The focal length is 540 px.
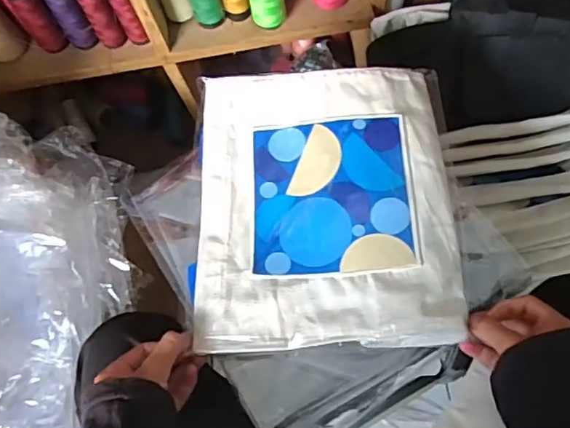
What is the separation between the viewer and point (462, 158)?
71.7cm

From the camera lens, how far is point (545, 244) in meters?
0.72

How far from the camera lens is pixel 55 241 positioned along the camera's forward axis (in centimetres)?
67.6

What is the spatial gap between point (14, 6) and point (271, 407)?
64.9 cm

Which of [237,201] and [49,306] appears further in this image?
[49,306]

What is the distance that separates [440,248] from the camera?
0.49m

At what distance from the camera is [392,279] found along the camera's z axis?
48.8cm

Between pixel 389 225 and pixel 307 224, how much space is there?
7.8cm

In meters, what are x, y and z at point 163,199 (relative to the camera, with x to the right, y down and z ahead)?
(-0.122, -0.015, 0.561)

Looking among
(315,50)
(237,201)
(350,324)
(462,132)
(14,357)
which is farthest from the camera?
(315,50)

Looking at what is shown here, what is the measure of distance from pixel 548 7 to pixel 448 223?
386mm

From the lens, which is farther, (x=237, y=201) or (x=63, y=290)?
(x=63, y=290)

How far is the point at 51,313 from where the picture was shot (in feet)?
2.08

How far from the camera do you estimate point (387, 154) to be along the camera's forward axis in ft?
1.75

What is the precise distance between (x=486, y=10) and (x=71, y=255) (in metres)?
0.63

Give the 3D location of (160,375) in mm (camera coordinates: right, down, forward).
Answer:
(-99, 129, 455)

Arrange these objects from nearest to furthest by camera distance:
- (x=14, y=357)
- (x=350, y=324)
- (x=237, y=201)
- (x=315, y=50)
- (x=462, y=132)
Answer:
1. (x=350, y=324)
2. (x=237, y=201)
3. (x=14, y=357)
4. (x=462, y=132)
5. (x=315, y=50)

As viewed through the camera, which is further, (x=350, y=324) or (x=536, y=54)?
(x=536, y=54)

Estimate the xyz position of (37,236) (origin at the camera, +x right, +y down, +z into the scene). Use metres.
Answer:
(-0.295, 0.026, 0.674)

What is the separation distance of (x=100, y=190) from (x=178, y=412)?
341 mm

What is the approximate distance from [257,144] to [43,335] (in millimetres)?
320

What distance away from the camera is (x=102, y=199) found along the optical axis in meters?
0.71

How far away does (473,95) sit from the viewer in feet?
2.42
